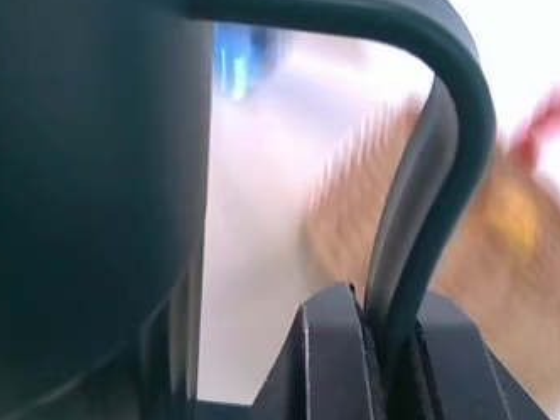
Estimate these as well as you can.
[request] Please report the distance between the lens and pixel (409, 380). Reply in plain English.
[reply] Somewhere near 2.8 in.
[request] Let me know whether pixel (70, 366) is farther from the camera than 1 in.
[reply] yes
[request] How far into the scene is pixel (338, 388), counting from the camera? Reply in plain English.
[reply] Somewhere near 2.6 in.
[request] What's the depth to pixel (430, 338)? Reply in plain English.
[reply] Its depth is about 2.9 in.
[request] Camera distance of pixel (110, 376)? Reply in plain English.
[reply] Somewhere near 2.9 in.
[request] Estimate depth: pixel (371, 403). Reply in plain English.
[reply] Pixel (371, 403) sits about 2.5 in away.
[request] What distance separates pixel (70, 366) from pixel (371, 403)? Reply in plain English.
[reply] I get 1.2 in.
